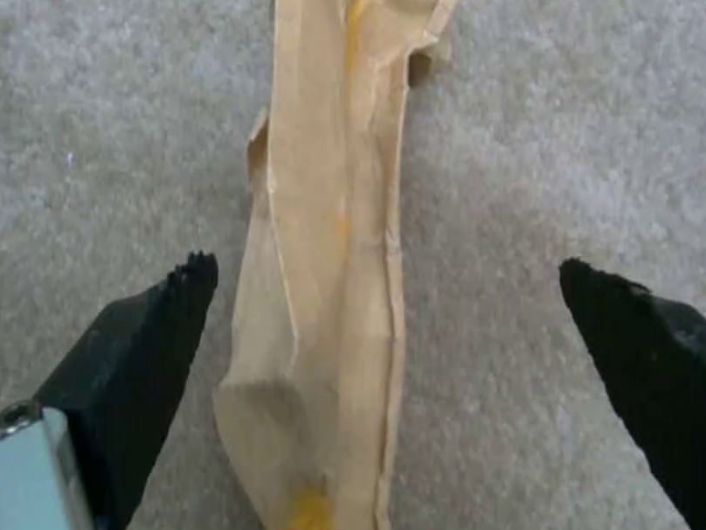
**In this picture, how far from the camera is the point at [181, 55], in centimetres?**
20.0 centimetres.

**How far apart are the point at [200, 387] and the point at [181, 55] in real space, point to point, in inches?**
4.5 inches.

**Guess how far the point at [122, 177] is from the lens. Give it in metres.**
0.187 metres.

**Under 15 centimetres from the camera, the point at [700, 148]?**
No.

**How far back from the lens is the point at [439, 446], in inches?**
7.2 inches.

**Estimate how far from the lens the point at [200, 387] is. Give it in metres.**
0.175 metres.

